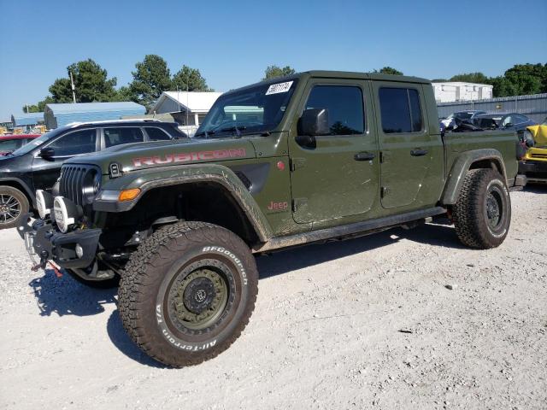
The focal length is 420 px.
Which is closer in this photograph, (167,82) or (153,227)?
(153,227)

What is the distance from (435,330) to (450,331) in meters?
0.10

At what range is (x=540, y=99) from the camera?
29.5 metres

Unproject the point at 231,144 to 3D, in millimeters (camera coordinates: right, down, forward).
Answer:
(-315, -449, 3094)

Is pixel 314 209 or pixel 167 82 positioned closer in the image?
pixel 314 209

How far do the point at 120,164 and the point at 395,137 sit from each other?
2.58 meters

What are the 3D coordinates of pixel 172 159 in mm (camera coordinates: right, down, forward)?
(-693, -313, 2842)

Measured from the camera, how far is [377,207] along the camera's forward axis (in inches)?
155

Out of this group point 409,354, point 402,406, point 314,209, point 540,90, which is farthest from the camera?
point 540,90

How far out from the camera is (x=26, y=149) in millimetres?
7496

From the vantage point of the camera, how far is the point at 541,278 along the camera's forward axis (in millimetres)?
3873

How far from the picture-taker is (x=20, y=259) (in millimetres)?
5293

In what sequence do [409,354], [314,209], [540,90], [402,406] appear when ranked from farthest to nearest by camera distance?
[540,90], [314,209], [409,354], [402,406]

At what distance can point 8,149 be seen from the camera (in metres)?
10.7

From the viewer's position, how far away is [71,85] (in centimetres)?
5162

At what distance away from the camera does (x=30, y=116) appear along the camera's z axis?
45.9 meters

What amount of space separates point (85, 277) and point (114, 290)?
1.21 meters

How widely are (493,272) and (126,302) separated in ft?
11.3

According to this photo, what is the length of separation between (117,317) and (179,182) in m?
1.60

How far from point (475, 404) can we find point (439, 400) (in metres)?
0.18

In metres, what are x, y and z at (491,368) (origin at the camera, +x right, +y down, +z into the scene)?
(1.33, 1.00, 2.53)

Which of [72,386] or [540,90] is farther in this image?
[540,90]

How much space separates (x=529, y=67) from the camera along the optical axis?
2601 inches
